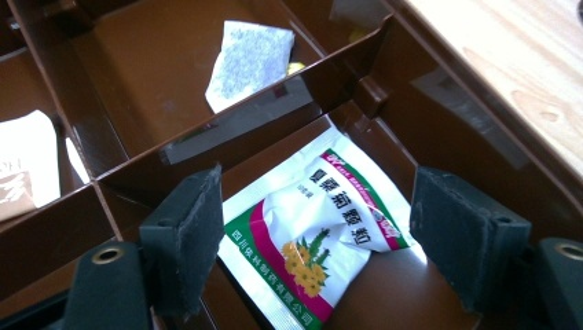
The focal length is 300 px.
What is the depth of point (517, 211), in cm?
11.3
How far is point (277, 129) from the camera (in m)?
0.141
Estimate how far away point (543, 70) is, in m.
0.182
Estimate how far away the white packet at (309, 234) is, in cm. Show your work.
Physical size ≈ 7.8 cm
Opposite edges: (244, 287), (384, 174)
Size in pixels = √((384 − 244)² + (287 − 174)²) = 180 px
Distance = focal length × physical size ÷ size in pixels = 300 × 7.8 ÷ 180 = 13.0 cm
